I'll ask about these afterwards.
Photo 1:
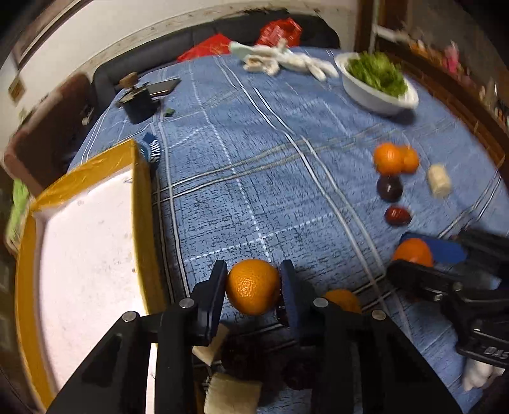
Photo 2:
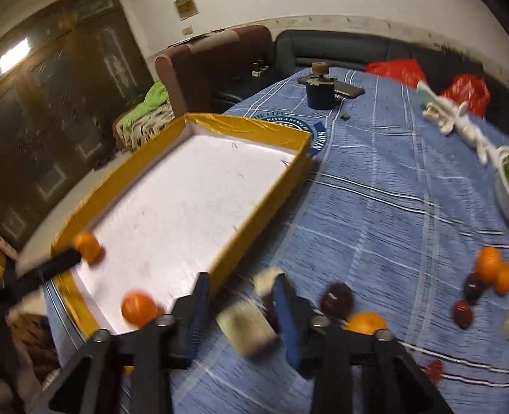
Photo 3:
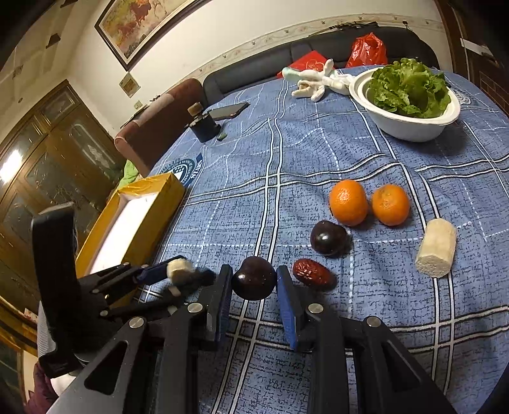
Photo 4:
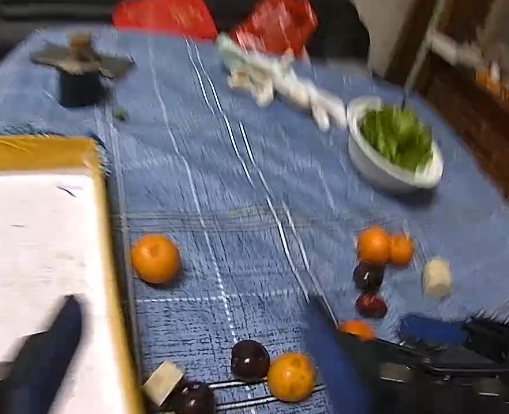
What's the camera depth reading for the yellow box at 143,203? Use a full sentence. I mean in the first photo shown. The yellow box at 143,203 is at a depth of 14.3 centimeters.
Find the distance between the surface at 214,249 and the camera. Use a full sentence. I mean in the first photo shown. Relative to the camera, the surface at 214,249 sits at a depth of 14.5 centimeters.
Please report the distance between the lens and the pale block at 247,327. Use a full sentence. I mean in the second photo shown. The image puts the pale block at 247,327 at a depth of 12.9 centimeters.
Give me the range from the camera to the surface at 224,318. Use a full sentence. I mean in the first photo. Seen from the camera, the surface at 224,318 lies at a depth of 11.7 centimeters.
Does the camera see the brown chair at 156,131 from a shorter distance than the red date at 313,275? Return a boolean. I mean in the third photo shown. False
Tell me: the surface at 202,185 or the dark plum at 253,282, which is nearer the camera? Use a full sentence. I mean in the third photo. The surface at 202,185 and the dark plum at 253,282 differ in depth, and the closer of them is the dark plum at 253,282.
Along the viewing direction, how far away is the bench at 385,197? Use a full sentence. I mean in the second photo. The camera sees the bench at 385,197 at a depth of 21.8 centimeters.
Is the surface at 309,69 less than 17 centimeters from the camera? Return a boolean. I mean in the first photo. False
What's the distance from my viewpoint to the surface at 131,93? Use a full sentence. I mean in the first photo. The depth at the surface at 131,93 is 24.5 centimeters.
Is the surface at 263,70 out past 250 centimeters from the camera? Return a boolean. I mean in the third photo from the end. False
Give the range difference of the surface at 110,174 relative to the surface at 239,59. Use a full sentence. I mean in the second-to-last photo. Measured from the camera, the surface at 110,174 sits behind the surface at 239,59 by 130.3 centimeters.
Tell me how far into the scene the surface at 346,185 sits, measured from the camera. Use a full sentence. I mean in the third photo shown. From the lens, the surface at 346,185 is about 13.7 centimeters away.
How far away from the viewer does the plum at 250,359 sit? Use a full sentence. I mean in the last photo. The estimated depth of the plum at 250,359 from the camera is 28.1 centimeters.
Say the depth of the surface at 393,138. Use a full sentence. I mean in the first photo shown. The distance from the camera to the surface at 393,138 is 18.6 centimeters.
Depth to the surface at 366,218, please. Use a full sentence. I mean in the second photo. Judging by eye, the surface at 366,218 is 20.5 centimeters from the camera.
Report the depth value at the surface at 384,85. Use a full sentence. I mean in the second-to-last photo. The surface at 384,85 lies at roughly 15.6 centimeters from the camera.
